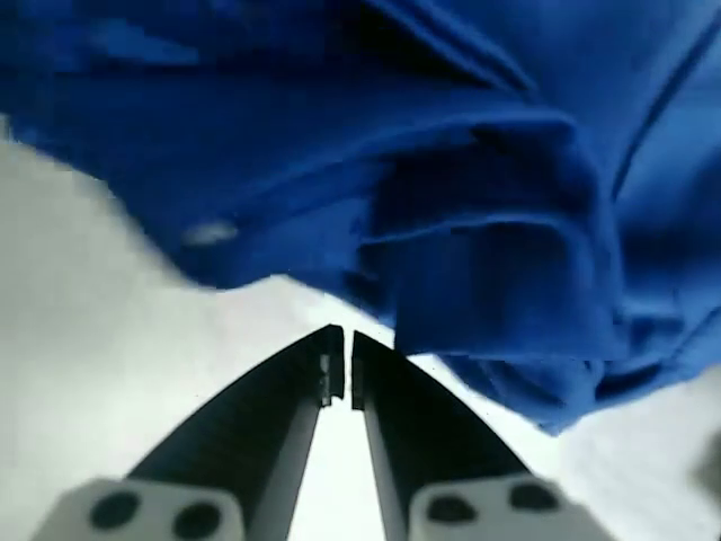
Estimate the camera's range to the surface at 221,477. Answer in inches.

approx. 3.2 inches

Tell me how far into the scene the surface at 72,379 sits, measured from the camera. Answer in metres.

approx. 0.154 metres

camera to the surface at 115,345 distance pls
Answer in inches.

approx. 5.9 inches

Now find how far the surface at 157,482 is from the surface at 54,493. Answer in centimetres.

approx. 12.9 centimetres

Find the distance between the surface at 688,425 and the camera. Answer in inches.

approx. 6.1 inches

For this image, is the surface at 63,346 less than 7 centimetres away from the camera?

no

